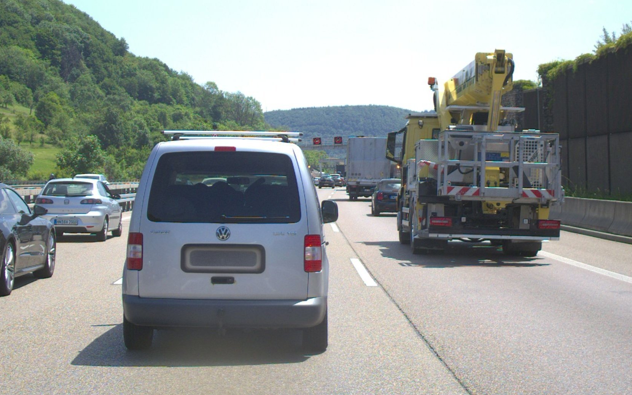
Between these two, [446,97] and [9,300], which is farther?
[446,97]

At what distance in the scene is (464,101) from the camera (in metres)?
28.2

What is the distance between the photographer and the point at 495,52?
2313 centimetres

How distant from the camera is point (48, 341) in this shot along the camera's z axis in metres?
11.7

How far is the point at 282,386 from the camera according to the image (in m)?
9.75

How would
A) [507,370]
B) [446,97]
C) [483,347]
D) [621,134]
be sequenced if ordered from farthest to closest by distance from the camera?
[621,134] → [446,97] → [483,347] → [507,370]

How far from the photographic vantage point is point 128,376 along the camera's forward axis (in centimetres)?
976

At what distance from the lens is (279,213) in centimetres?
1033

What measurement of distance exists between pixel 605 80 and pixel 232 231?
36.8 meters

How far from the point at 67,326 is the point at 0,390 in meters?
3.86

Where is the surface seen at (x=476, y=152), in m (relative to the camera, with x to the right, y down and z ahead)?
(2.96, -0.84, 24.08)

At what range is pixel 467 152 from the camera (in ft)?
81.4

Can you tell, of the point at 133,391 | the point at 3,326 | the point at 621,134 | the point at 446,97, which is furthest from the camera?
the point at 621,134

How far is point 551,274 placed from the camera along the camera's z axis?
20.1 metres

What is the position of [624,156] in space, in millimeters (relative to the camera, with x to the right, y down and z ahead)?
(10052, -1329, 42658)

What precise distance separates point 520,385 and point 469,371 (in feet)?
2.65

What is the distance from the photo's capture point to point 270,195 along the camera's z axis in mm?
10303

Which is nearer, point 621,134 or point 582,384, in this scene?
point 582,384

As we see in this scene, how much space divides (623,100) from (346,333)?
31.8 meters

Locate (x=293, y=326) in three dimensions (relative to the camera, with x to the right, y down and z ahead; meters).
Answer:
(-0.17, 0.99, 10.09)

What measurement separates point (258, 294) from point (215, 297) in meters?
0.33

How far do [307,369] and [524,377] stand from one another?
166 centimetres

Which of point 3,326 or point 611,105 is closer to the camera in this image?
point 3,326
